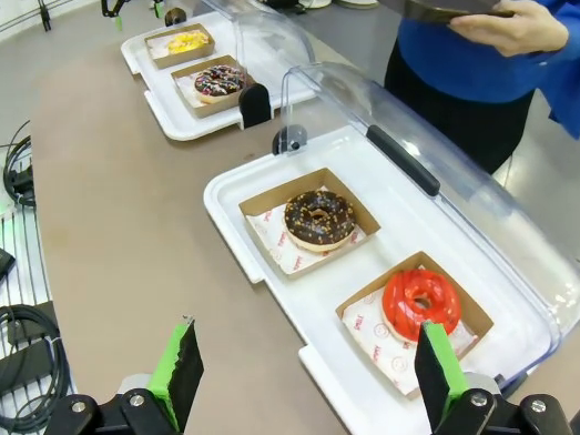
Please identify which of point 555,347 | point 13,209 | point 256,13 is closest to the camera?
point 555,347

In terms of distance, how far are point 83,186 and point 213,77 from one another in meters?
0.31

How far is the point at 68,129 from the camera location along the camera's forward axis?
0.70 metres

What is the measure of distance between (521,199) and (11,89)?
3.44 metres

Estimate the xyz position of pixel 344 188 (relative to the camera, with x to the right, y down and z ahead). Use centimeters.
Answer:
(7.4, -4.0, 54.3)

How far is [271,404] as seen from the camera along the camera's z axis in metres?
0.40

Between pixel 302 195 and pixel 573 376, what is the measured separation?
0.44 m

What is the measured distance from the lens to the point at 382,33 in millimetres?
2801

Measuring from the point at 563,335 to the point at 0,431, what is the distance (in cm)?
76.8

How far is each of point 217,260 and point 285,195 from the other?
5.09 inches

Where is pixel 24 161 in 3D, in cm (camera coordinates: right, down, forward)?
(-64.4, -13.7, 82.1)

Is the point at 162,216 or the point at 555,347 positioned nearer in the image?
the point at 555,347

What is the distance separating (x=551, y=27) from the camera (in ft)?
1.13

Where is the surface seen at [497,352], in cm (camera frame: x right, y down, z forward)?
(25.0, 16.3, 42.1)

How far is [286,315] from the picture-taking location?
46.6 cm

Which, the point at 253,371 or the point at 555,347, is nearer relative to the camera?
the point at 555,347

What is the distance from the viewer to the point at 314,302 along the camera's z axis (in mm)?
472

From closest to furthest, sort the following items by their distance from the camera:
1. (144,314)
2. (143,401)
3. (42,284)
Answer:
(143,401)
(144,314)
(42,284)

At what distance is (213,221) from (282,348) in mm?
208

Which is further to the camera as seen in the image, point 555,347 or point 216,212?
point 216,212

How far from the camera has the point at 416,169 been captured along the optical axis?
336 mm

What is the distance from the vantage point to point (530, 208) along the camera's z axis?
1741 mm

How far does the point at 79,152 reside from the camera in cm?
65.4
